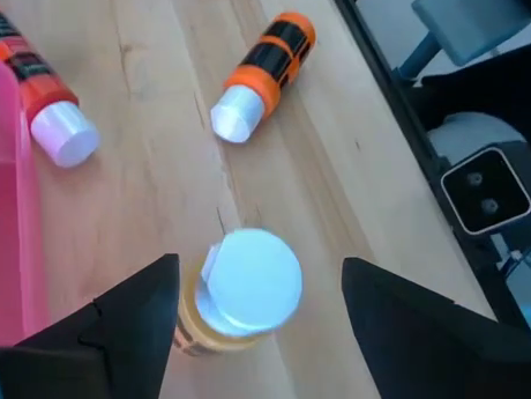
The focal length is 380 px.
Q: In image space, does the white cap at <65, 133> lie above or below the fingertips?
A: Above.
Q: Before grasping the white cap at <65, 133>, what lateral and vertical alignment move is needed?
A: Left: 3.5 inches and up: 1.0 inches.
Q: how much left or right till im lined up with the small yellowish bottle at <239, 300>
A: Left: 0.3 inches.
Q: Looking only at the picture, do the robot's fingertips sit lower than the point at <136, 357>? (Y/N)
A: N.
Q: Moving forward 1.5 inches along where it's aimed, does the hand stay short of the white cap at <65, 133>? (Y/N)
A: Y.
